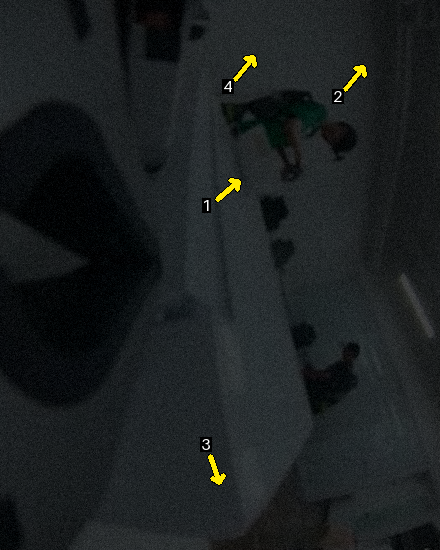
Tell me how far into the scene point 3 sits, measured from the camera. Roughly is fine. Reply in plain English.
Relative to the camera, point 3 sits at a depth of 0.1 metres.
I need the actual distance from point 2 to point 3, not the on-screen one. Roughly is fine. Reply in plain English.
In the real scene, point 2 and point 3 are separated by 3.8 metres, point to point.
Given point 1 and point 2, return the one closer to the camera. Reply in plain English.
Comparing point 1 with point 2, the nearer to the camera is point 1.
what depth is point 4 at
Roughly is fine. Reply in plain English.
The camera is separated from point 4 by 2.2 metres.
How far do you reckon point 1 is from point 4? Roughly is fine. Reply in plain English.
The distance of point 1 from point 4 is about 3.0 metres.
